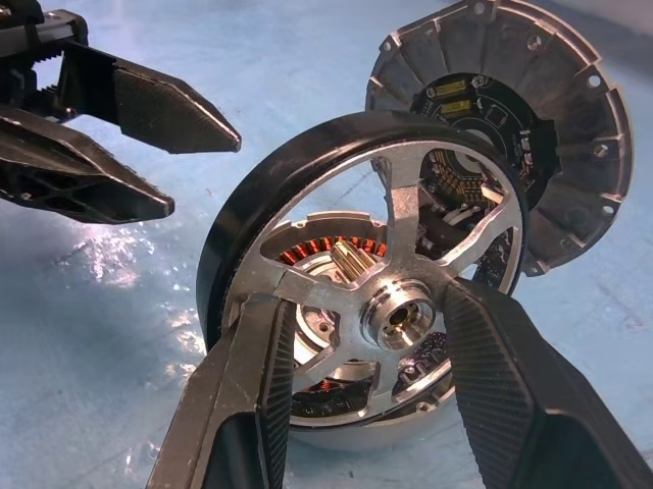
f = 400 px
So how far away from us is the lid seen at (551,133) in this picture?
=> around 110 mm
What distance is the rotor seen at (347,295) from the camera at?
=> around 89 mm
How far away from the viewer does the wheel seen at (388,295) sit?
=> around 88 mm
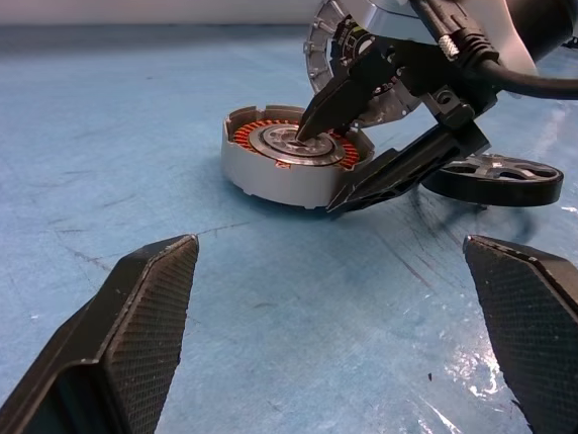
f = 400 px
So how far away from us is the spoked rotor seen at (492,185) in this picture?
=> around 226 mm
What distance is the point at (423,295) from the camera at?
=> around 189 mm
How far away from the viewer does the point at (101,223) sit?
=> around 208 mm
